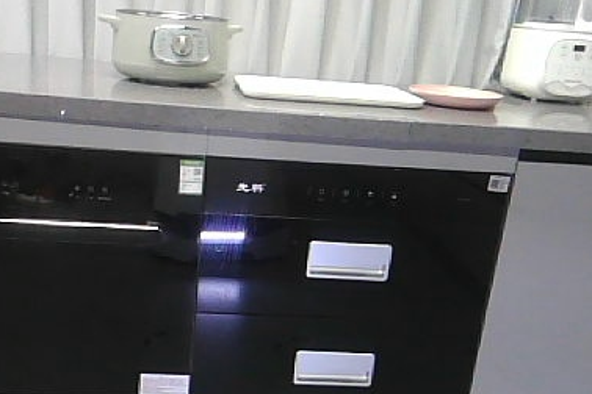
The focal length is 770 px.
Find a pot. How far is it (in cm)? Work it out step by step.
Pixel: (160, 46)
Endpoints: (113, 44), (227, 50)
Span in pixels = √((227 − 113)² + (50 − 44)²) = 114 px
True span ≈ 23.6 cm
Distance = focal length × true span / span in pixels = 770 × 23.6 / 114 = 159.4 cm
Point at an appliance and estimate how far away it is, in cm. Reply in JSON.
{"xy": [555, 53], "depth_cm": 181.8}
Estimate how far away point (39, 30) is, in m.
1.95
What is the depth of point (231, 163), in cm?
142.8
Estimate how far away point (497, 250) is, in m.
1.54
